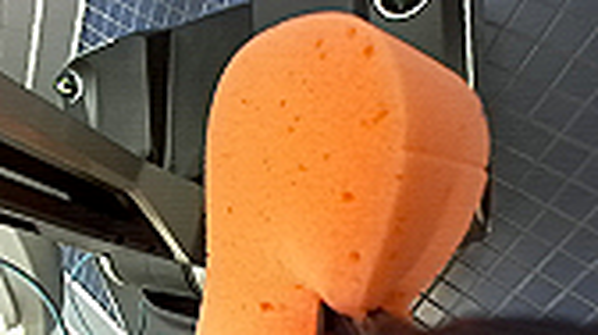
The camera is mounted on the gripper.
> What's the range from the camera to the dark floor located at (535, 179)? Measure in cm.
The camera is 51.4 cm from the dark floor located at (535, 179).
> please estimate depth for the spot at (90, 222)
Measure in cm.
The depth is 24.1 cm.
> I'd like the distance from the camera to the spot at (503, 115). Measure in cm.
Around 51.7 cm.
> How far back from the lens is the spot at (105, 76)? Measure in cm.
That's 51.2 cm.
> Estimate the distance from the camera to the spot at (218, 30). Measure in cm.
About 46.0 cm from the camera.
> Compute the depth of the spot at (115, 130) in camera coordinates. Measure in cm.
The camera is 50.5 cm from the spot at (115, 130).
